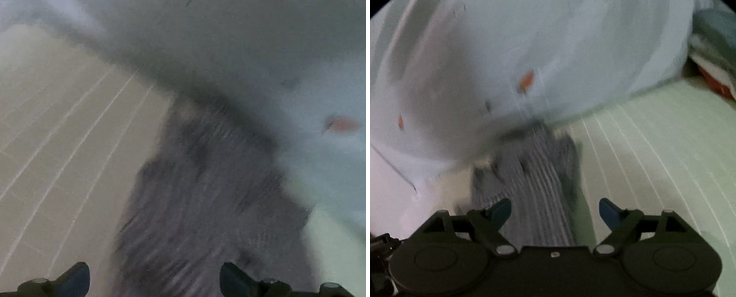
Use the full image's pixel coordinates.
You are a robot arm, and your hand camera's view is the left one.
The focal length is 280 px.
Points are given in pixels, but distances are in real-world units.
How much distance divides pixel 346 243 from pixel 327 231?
0.087 meters

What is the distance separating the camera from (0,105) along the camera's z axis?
0.275 metres

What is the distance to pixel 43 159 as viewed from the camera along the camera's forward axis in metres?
0.263

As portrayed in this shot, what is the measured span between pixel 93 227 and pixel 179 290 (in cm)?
10.0

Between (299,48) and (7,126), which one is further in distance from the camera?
(299,48)

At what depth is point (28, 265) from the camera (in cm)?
18.8

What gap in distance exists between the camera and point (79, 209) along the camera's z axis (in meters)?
0.250

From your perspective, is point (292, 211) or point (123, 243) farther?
point (292, 211)

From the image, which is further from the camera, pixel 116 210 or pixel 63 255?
pixel 116 210

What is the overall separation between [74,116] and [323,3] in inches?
13.30

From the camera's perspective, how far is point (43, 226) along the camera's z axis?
21.8 cm

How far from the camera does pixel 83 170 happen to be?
0.284 meters

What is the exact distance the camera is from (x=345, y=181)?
1.528 ft

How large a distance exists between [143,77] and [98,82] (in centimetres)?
8.0

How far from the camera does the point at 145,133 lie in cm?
37.9

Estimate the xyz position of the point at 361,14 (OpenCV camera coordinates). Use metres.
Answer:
(0.222, -0.179, 0.270)

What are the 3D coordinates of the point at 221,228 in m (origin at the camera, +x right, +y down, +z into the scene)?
(0.045, 0.090, 0.308)

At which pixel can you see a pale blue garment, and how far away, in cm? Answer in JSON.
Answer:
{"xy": [287, 22], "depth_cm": 31.5}
